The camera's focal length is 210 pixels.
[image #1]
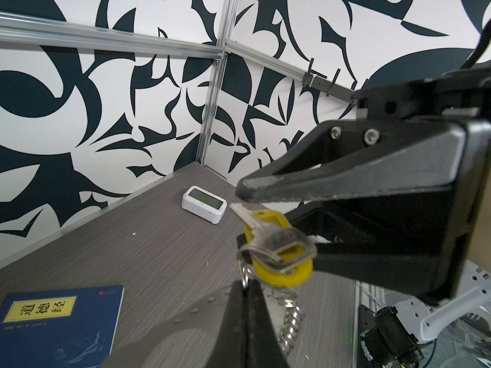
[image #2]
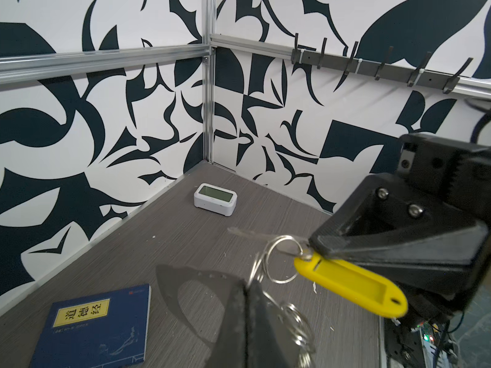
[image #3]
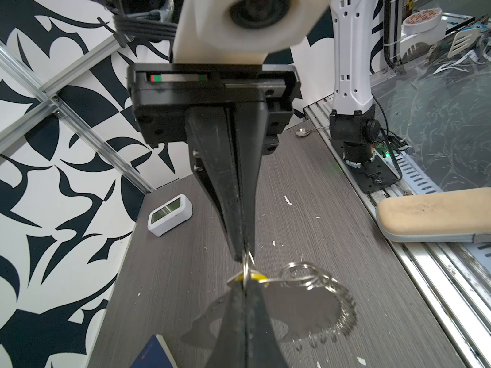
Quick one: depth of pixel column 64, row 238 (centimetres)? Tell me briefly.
Close to 57.2 cm.
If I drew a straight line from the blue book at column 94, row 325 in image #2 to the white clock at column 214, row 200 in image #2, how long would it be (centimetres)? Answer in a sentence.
The distance is about 38.8 cm.
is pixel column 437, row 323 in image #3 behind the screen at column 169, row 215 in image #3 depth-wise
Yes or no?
No
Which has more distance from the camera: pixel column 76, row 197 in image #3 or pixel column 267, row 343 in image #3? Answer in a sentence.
I think pixel column 76, row 197 in image #3.
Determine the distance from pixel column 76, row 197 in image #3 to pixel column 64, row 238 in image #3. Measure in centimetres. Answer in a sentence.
My estimate is 12.6 cm.
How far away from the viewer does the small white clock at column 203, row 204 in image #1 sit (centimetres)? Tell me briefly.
Around 65.2 cm.
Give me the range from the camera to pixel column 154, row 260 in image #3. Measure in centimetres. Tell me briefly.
Somewhere near 61.0 cm.
